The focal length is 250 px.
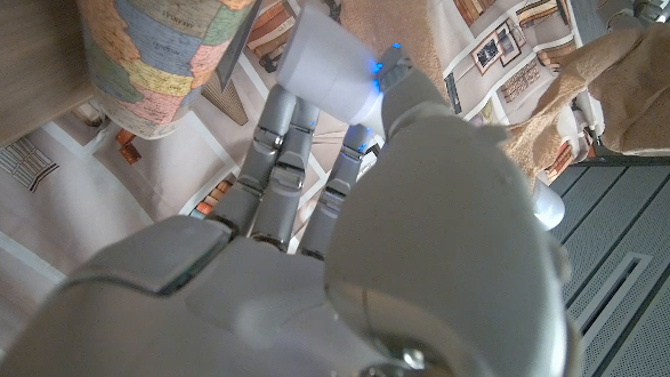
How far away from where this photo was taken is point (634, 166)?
1.566 m

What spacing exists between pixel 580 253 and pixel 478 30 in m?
1.285

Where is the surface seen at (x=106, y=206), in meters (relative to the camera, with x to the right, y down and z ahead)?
(-0.438, 0.032, 0.480)

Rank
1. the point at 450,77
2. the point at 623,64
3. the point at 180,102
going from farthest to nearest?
the point at 450,77 → the point at 180,102 → the point at 623,64

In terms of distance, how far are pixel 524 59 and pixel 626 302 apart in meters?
1.111

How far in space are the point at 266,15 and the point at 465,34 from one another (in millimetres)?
541

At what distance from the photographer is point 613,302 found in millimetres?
1130

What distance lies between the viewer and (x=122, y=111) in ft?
1.068

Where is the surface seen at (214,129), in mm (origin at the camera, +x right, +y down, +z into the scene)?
(-256, -114, 536)

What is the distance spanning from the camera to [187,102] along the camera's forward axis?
1.083 feet

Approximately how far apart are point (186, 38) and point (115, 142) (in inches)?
15.51

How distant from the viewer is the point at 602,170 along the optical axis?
5.298 ft

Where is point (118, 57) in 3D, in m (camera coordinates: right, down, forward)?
(-0.205, -0.114, 0.241)

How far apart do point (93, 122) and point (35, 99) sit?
0.348ft

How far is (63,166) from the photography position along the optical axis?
0.453 meters

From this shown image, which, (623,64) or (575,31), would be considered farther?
(575,31)

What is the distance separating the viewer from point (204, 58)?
0.822ft

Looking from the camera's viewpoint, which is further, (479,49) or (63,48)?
(479,49)

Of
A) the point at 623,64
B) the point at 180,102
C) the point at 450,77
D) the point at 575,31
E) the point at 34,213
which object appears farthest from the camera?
the point at 575,31

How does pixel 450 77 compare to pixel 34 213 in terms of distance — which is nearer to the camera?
pixel 34 213

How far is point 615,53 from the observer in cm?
20.5

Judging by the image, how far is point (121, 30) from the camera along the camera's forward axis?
21.0 centimetres

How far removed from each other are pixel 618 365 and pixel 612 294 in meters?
0.313
